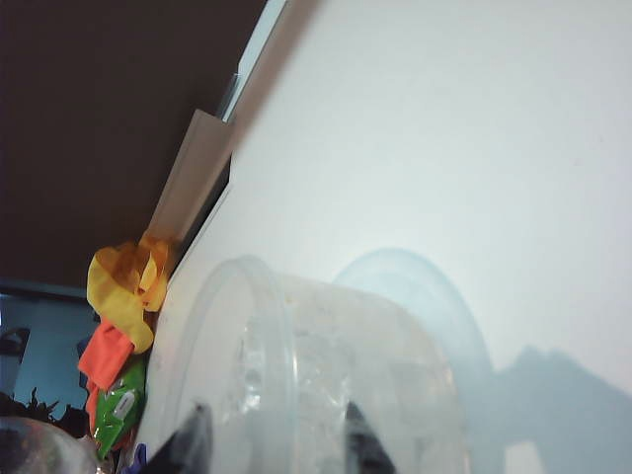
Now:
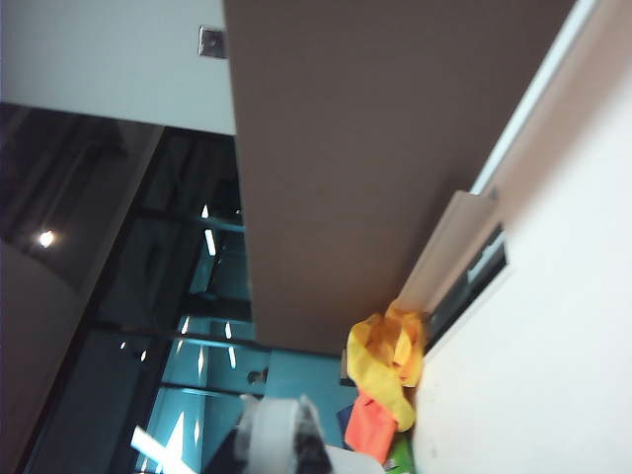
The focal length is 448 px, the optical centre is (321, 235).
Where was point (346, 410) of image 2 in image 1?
[85, 340]
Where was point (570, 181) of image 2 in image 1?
[272, 102]
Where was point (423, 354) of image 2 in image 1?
[167, 278]
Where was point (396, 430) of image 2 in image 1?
[132, 352]
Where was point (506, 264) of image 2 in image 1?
[228, 181]
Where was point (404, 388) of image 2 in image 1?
[146, 312]
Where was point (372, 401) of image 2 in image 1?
[113, 328]
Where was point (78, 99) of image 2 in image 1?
out of view
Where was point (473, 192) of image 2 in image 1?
[218, 117]
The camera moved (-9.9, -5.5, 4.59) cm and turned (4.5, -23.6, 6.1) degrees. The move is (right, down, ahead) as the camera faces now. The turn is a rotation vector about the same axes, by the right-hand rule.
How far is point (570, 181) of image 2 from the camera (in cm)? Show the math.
Same point in image 1: (272, 102)
Lens distortion: small
Without the rotation = (272, 102) rotated by (-4.5, 23.6, -6.1) degrees = (447, 132)
Parallax in x = 447 - 570 = -123 px
Pixels from centre = 447 - 321 = 126 px
Depth = (focal length × move right - pixels from centre × move ahead) / parallax = (448 × (-9.9) - 126 × 4.59) / (-123) = (-4435.2 - 578.34) / (-123) = -5013.54 / (-123) = 40.8 cm
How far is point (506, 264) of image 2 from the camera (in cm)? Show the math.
Same point in image 1: (228, 181)
Lens distortion: small
Without the rotation = (228, 181) rotated by (-4.5, 23.6, -6.1) degrees = (412, 217)
Parallax in x = 412 - 506 = -94 px
Pixels from centre = 412 - 321 = 91 px
Depth = (focal length × move right - pixels from centre × move ahead) / parallax = (448 × (-9.9) - 91 × 4.59) / (-94) = (-4435.2 - 417.69) / (-94) = -4852.89 / (-94) = 51.6 cm
